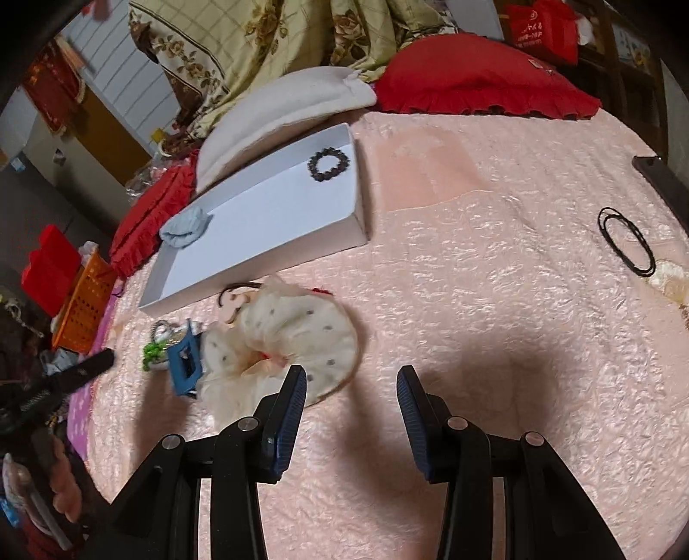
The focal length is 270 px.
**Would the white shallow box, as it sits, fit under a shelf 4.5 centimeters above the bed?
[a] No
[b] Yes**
b

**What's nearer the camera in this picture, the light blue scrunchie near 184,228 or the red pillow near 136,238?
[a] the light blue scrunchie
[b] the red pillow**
a

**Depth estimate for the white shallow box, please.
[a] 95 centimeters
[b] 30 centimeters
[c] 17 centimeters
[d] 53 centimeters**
b

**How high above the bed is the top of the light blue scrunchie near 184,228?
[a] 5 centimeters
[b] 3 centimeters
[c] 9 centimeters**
a

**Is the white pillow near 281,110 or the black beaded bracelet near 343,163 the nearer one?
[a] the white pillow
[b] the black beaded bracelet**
b

